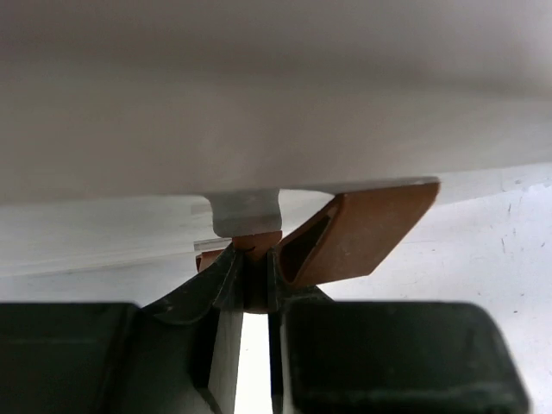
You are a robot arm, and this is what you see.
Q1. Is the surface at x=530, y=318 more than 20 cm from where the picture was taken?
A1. yes

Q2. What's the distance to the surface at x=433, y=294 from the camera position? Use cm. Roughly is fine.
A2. 32 cm

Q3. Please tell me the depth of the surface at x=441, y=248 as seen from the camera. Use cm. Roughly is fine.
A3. 33 cm

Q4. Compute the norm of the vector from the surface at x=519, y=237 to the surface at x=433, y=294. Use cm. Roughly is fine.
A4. 14 cm

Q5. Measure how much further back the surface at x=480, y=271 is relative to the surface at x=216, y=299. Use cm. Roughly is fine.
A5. 26 cm

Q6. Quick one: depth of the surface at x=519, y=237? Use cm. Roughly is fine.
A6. 37 cm

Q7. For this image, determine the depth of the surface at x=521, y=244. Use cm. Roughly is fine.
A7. 37 cm

